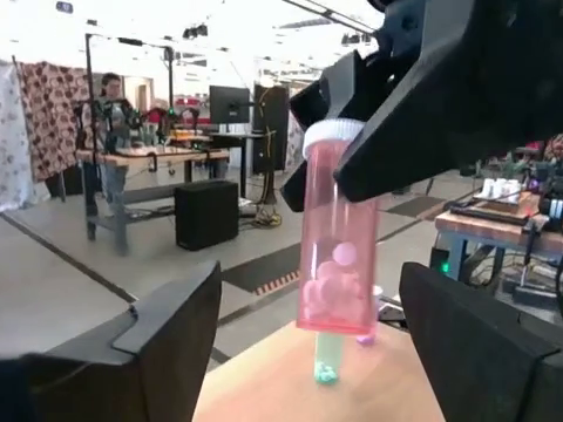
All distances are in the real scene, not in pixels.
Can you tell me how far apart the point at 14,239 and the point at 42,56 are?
247.5cm

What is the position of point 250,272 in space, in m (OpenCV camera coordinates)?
(-0.251, 0.497, 3.068)

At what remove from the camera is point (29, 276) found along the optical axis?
280.1 centimetres

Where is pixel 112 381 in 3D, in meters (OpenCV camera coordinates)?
(-0.022, 0.022, 0.048)

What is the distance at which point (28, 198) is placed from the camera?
4.407 m

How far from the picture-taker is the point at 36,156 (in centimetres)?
440.2

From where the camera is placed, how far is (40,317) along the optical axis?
2.294m

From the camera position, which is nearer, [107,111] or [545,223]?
[545,223]

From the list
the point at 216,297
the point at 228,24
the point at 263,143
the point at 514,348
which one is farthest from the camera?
the point at 228,24

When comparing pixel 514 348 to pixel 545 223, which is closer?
pixel 514 348

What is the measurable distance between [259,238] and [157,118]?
4.987 ft

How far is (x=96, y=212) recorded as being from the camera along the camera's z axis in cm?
364.6

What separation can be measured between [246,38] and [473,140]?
19.323 feet

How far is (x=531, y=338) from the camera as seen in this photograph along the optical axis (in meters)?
0.064

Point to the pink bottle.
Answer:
(334, 235)

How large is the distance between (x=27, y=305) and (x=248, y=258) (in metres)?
1.635

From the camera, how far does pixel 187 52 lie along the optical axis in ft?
17.180

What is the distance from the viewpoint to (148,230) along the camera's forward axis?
3.925 metres
